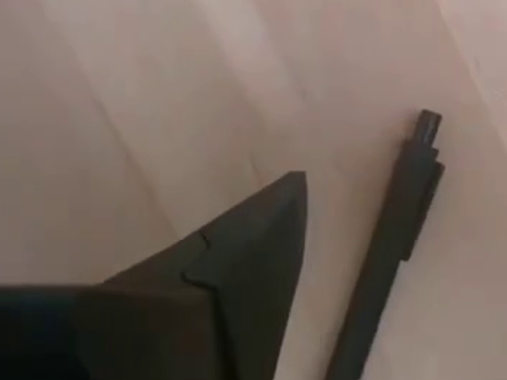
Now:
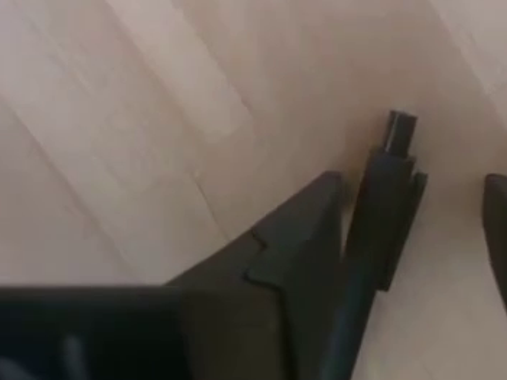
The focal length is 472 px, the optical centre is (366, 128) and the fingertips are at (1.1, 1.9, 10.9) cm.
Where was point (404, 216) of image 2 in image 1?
[426, 198]
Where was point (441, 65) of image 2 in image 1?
[455, 80]
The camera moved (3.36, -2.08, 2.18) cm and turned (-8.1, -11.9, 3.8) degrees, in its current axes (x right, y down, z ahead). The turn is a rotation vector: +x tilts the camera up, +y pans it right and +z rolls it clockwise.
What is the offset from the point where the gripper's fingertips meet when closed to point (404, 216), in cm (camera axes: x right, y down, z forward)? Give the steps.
Match in image 1: (426, 198)
Lens distortion: small
Corrected for the turn = (426, 198) rotated by (8.1, 11.9, -3.8) degrees = (531, 125)
Shift in x = 531 - 404 = 127 px
Pixels from centre = 531 - 366 = 165 px
Depth = (focal length × move right - pixels from centre × move ahead) / shift = (472 × 3.36 - 165 × 2.18) / 127 = (1585.92 - 359.7) / 127 = 1226.22 / 127 = 9.7 cm
Right of the camera = (x - centre x) × depth / focal length = (404 - 366) × 9.7 / 472 = 0.8 cm
Down from the camera = (y - centre y) × depth / focal length = (216 - 128) × 9.7 / 472 = 1.8 cm
Offset = (right, down, depth) - fingertips = (0.8, 1.8, 9.7) - (1.1, 1.9, 10.9) = (-0.3, -0.1, -1.2) cm
Between the fingers? yes
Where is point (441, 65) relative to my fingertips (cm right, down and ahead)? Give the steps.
Match in image 1: (455, 80)
Lens distortion: small
Corrected for the turn = (455, 80) rotated by (8.1, 11.9, -3.8) degrees = (560, -4)
Shift in x = 560 - 441 = 119 px
Pixels from centre = 560 - 366 = 194 px
Depth = (focal length × move right - pixels from centre × move ahead) / shift = (472 × 3.36 - 194 × 2.18) / 119 = (1585.92 - 422.92) / 119 = 1163 / 119 = 9.8 cm
Right of the camera = (x - centre x) × depth / focal length = (441 - 366) × 9.8 / 472 = 1.6 cm
Down from the camera = (y - centre y) × depth / focal length = (65 - 128) × 9.8 / 472 = -1.3 cm
Offset = (right, down, depth) - fingertips = (1.6, -1.3, 9.8) - (1.1, 1.9, 10.9) = (0.5, -3.2, -1.1) cm
Between the fingers? no
